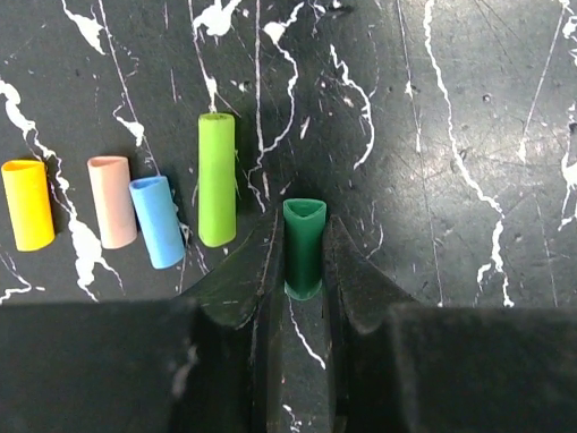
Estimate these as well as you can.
| the yellow cap near (x=25, y=176) size along longest axis | 32 mm |
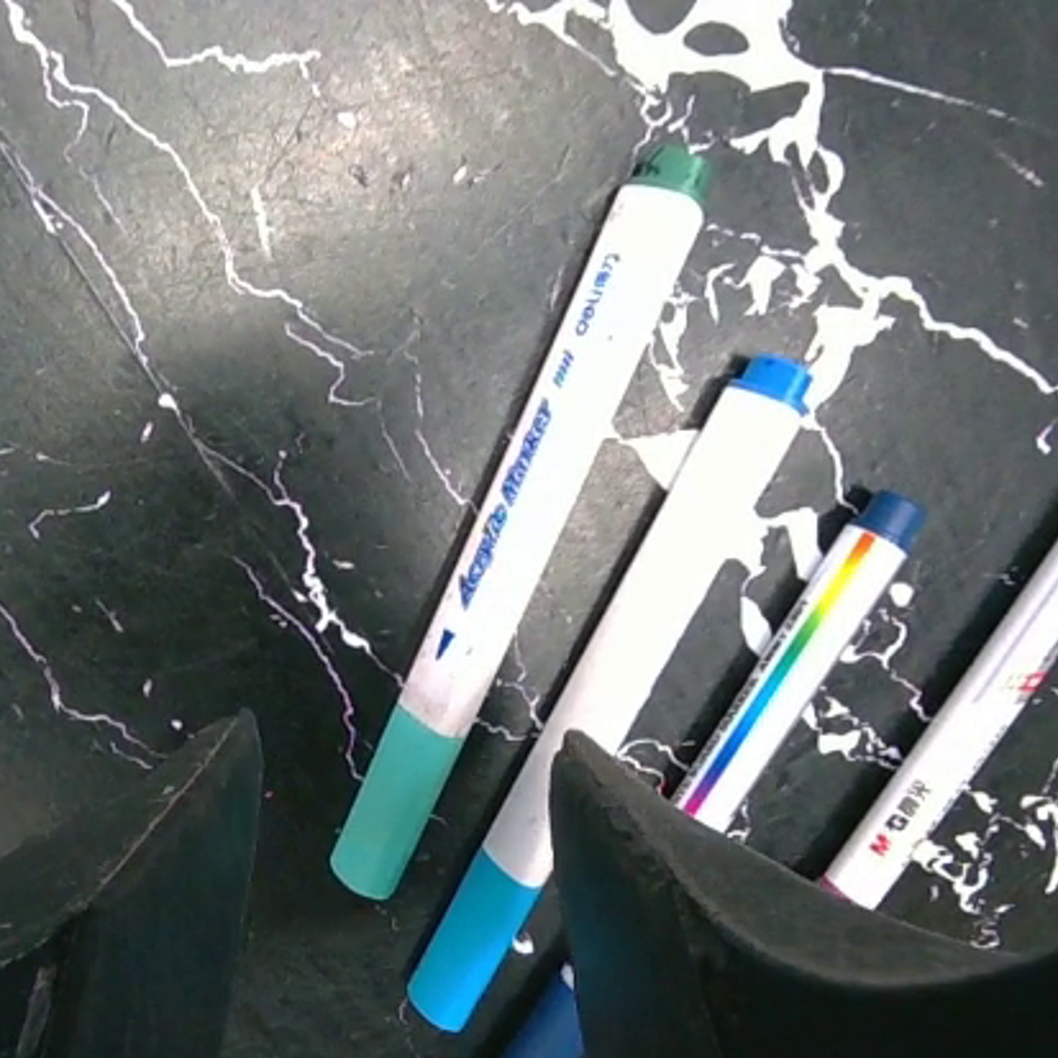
| the teal cap near (x=411, y=769) size along longest axis | 30 mm |
